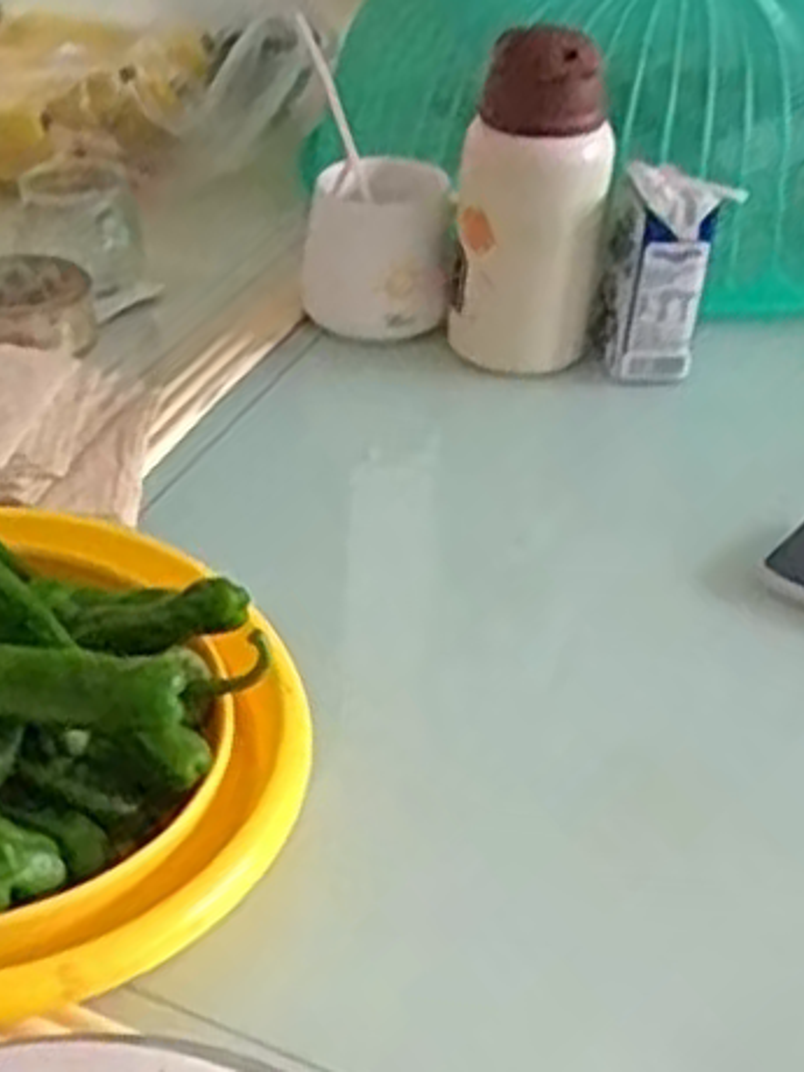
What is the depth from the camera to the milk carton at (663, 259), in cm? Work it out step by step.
Opposite edges: (689, 174), (620, 382)
Physical size parallel to the image plane ≈ 11.9 cm
Size in the image = √((689 - 620)² + (382 - 174)²) = 219 px
Focal length ≈ 1420 px
Distance from the camera = focal length × physical size / size in the image = 1420 × 11.9 / 219 = 77.2 cm
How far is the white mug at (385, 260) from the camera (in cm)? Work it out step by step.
Opposite edges: (380, 155), (380, 342)
Physical size parallel to the image plane ≈ 11.0 cm
Size in the image = 342 - 155 = 187 px
Distance from the camera = focal length × physical size / size in the image = 1420 × 11.0 / 187 = 83.5 cm
